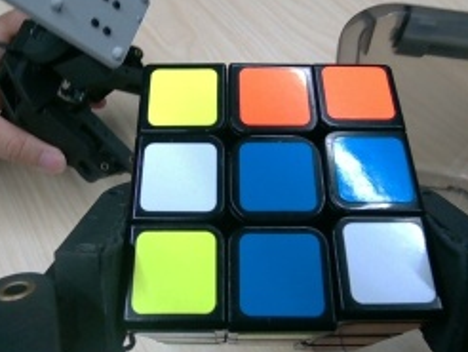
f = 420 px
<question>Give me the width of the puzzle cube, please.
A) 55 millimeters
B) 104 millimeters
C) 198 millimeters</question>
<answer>A</answer>
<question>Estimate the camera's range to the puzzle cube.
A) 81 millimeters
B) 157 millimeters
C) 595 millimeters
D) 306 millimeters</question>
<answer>A</answer>
